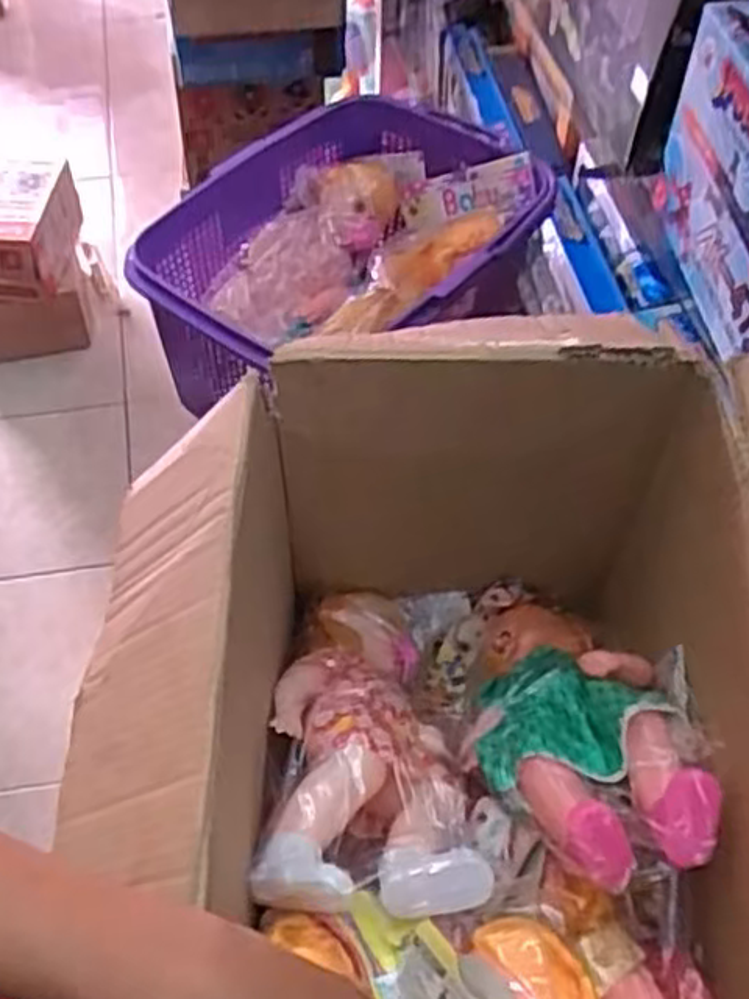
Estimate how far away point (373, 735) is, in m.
0.66
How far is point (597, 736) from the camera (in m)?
0.67
